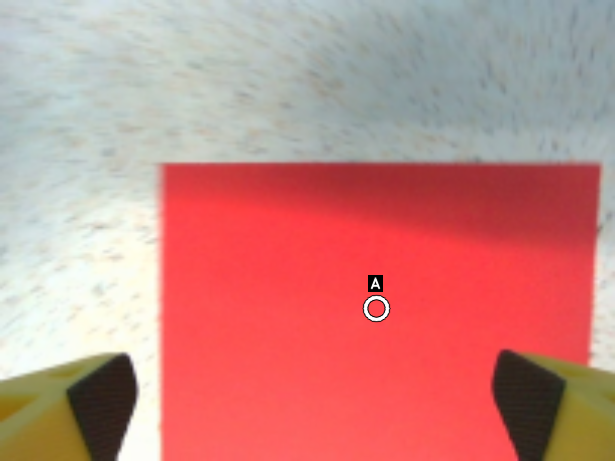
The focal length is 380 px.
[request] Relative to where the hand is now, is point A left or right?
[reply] right
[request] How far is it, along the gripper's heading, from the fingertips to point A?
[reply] ~7.0 centimeters
